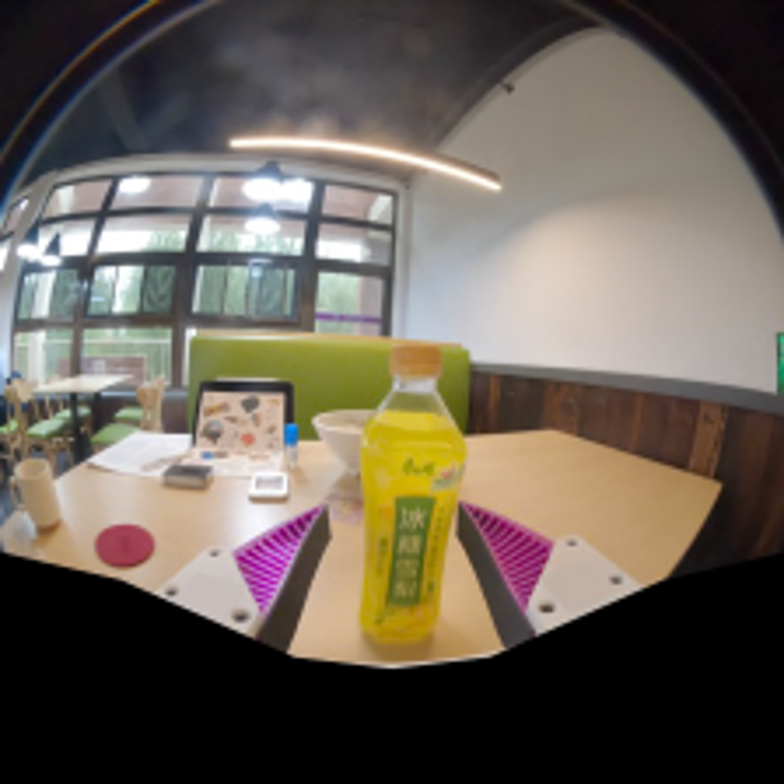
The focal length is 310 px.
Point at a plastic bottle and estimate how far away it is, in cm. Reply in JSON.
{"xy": [411, 446], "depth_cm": 15.7}
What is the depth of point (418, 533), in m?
0.162
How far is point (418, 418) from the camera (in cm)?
16.6
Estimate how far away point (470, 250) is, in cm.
198.7
